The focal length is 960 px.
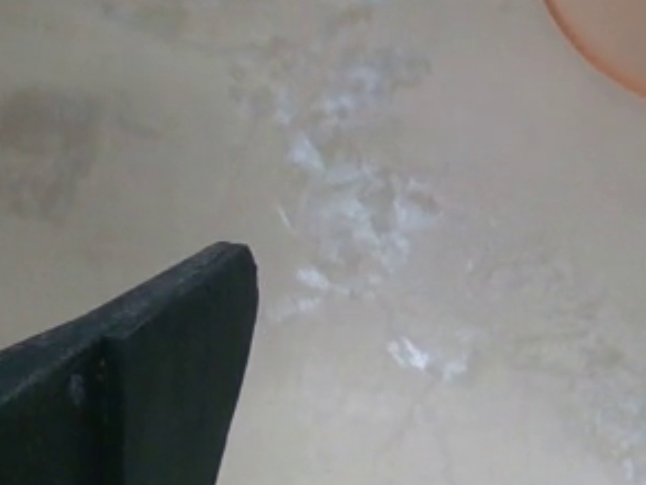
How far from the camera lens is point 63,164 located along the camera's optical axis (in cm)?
63.4

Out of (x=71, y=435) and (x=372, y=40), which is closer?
(x=71, y=435)

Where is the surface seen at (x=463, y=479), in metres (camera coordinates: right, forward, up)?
(0.075, 0.512, -0.124)

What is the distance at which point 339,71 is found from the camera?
1.868 ft

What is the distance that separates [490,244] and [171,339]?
1.355ft

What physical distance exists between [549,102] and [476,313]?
0.123m

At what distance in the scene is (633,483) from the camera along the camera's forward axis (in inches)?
18.75

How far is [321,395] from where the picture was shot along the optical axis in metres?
0.549

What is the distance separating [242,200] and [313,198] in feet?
0.144

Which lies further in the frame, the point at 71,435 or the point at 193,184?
the point at 193,184

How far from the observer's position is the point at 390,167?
55.0cm

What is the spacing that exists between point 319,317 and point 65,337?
44.4 cm

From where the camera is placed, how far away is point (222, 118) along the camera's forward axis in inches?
23.45

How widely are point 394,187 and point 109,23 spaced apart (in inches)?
8.71

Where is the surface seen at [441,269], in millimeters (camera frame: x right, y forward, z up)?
(66, 530, -15)

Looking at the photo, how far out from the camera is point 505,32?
1.744 ft

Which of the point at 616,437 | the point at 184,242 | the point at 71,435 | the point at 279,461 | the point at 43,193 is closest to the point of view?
the point at 71,435

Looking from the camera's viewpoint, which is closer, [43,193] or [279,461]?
[279,461]

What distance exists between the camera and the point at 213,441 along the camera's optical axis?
14.1cm

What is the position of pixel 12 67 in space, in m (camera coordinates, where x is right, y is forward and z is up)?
(-0.192, 0.659, 0.113)

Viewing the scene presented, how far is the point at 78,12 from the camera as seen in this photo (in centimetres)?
64.6

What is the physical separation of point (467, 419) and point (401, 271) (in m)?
0.088

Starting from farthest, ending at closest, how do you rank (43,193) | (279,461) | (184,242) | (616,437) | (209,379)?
(43,193)
(184,242)
(279,461)
(616,437)
(209,379)
